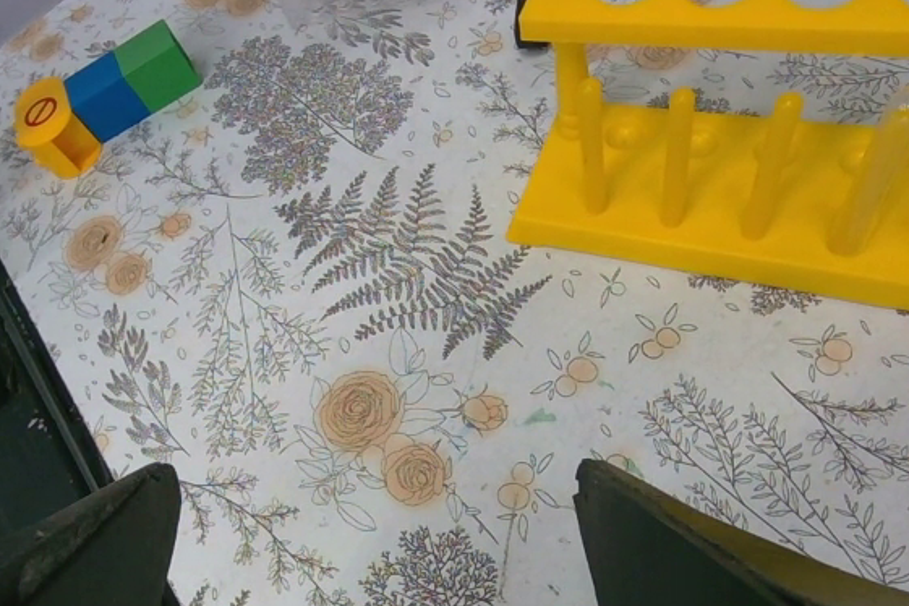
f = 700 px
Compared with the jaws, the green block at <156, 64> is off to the left.
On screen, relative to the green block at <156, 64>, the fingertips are lower.
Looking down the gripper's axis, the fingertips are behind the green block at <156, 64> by 34.7 centimeters.
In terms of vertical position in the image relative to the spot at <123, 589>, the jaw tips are further up.
